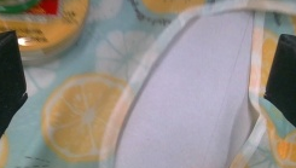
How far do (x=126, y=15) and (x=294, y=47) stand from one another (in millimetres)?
115

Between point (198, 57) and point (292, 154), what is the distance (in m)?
0.08

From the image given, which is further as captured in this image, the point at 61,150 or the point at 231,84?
the point at 231,84

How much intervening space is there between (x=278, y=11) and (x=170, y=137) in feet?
0.39

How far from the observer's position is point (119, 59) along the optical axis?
0.16 metres

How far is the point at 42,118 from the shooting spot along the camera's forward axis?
5.56 inches

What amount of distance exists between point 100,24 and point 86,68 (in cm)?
3.1

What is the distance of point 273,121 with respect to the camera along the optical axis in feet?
0.57

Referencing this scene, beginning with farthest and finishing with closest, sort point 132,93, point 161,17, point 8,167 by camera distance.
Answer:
point 161,17 → point 132,93 → point 8,167

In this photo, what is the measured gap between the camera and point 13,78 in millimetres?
78

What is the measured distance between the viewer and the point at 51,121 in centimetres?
14.2

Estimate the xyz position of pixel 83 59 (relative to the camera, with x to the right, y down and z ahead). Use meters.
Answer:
(-0.039, -0.015, 0.157)

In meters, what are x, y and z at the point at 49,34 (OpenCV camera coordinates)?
(-0.053, -0.026, 0.134)

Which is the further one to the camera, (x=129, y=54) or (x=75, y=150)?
(x=129, y=54)

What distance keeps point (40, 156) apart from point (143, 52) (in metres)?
0.08

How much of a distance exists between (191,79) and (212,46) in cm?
3.1

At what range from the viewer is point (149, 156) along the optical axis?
0.487 ft

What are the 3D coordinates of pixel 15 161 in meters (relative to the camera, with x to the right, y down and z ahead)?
(-0.068, 0.039, 0.130)

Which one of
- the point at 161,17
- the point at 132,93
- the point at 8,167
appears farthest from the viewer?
the point at 161,17

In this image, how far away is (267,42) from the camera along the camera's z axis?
195 mm

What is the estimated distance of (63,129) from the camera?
142 millimetres

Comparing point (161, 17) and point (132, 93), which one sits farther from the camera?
point (161, 17)

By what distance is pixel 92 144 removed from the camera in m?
0.14
